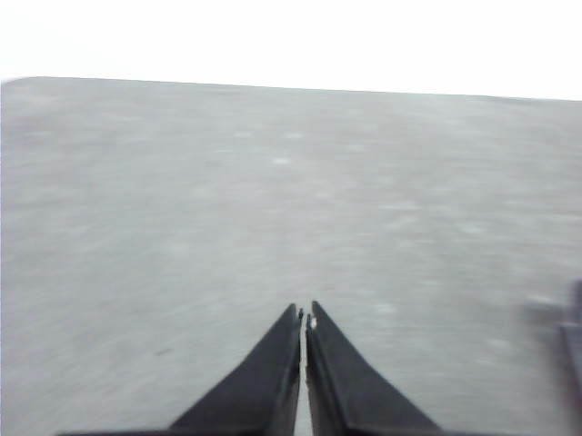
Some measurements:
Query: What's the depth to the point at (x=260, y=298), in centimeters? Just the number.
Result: 30
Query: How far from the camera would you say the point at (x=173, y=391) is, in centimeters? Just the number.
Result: 24
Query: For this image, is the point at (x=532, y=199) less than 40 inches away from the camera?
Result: Yes
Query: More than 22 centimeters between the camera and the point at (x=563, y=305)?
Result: Yes
